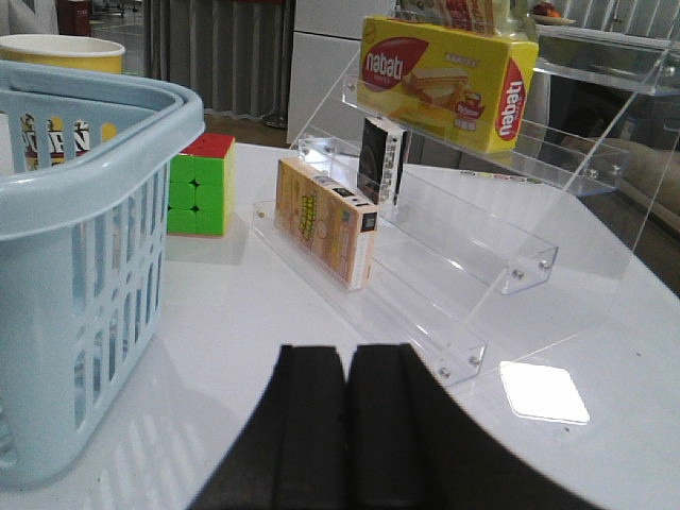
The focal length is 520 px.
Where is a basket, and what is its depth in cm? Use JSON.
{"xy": [74, 181], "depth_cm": 20.0}
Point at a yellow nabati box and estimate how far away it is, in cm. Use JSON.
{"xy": [446, 74], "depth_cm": 46.8}
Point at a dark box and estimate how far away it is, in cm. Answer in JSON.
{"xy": [383, 159], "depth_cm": 48.5}
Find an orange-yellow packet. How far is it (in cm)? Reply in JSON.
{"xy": [321, 218], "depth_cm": 51.3}
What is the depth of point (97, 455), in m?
0.31
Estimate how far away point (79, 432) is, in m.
0.29
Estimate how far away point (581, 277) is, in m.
0.59
